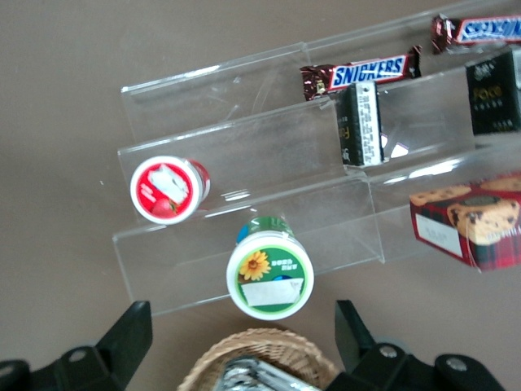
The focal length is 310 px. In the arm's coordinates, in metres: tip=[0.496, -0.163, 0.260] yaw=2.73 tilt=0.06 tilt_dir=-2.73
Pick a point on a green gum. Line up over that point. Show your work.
Green gum: pixel (273, 277)
Spot straight below the gripper: (246, 278)
Gap right in the picture ≈ 0.017 m
Gap up in the picture ≈ 0.000 m
Picture right, in the arm's axes = (cos(yaw), sin(yaw)) = (cos(2.73), sin(2.73)) = (-0.916, 0.400)
Picture up, in the arm's axes = (-sin(yaw), cos(yaw)) = (-0.400, -0.916)
Move = gap right * picture right + gap up * picture up = 0.017 * (-0.916, 0.400) + 0.000 * (-0.400, -0.916) = (-0.016, 0.007) m
New position = tip + move = (0.496, -0.163) + (-0.016, 0.007) = (0.480, -0.156) m
Distance to move = sqrt((-0.016)^2 + 0.007^2) = 0.017 m
Lined up to begin with (within 0.02 m)? 0.017 < 0.02, so yes
